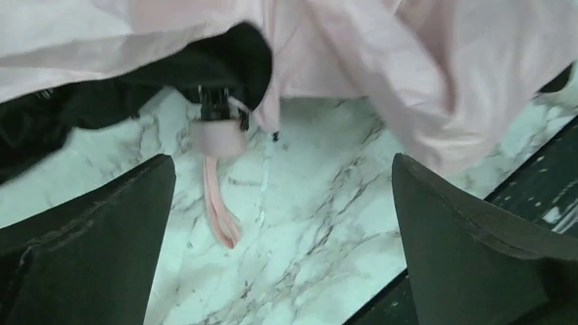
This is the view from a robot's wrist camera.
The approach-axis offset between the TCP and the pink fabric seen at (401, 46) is nine centimetres.
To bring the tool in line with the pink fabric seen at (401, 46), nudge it right.
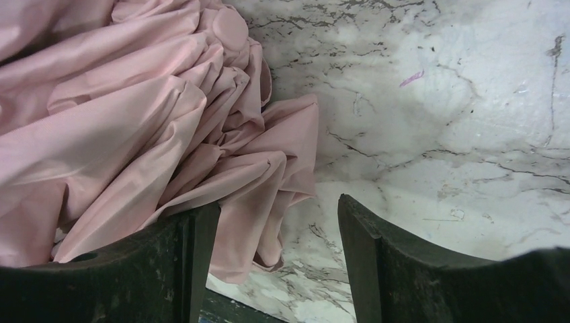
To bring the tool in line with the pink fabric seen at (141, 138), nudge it left.
